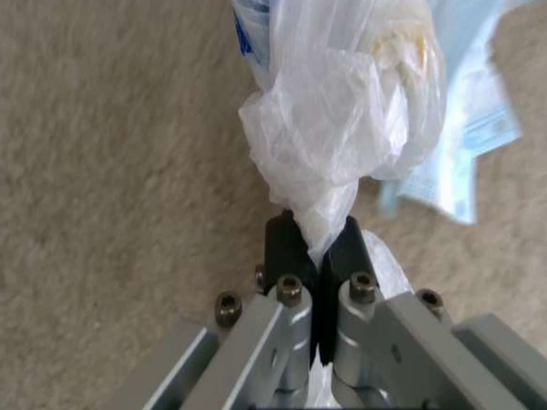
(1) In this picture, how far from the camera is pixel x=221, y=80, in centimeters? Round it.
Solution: 13 centimeters
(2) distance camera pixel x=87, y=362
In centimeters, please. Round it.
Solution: 11 centimeters
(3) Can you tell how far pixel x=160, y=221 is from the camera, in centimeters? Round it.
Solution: 12 centimeters
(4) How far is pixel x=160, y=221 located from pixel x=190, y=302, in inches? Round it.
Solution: 1 inch
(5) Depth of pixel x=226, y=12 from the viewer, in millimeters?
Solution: 130 millimeters
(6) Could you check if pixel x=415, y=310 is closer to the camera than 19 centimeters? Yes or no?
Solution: yes
